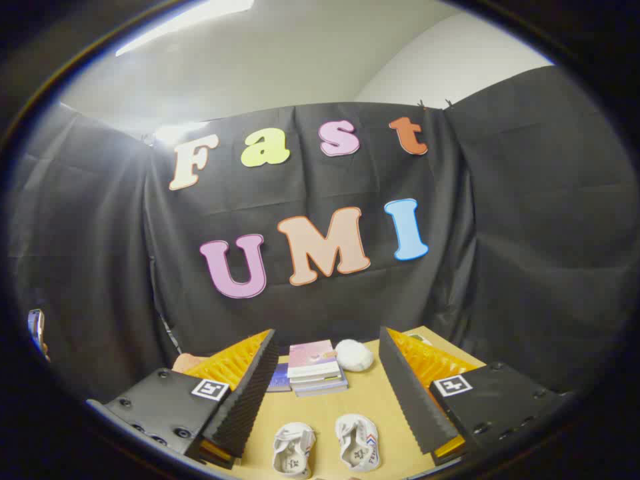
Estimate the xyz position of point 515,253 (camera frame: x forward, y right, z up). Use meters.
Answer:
(0.663, 0.842, -0.053)

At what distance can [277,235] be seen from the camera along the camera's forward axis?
0.929 metres

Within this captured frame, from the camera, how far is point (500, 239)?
29.58 inches

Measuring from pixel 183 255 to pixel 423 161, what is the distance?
1293 mm

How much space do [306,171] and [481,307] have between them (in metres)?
1.139

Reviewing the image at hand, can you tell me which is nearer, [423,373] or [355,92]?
[423,373]

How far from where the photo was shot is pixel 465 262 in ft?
2.959

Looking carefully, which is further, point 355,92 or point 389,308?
point 355,92

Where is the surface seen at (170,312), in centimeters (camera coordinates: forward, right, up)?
(83.8, -74.6, -39.4)

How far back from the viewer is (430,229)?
94.8 cm

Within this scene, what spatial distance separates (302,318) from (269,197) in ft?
2.092

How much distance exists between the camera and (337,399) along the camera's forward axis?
47.6 cm

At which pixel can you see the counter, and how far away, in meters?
[327, 411], 0.421 meters

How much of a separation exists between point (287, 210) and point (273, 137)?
43.7 cm

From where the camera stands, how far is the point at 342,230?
0.940m

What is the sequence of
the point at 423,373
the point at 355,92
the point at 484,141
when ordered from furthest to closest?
the point at 355,92
the point at 484,141
the point at 423,373

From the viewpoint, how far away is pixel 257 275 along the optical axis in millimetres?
922

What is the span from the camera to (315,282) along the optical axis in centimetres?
93.4
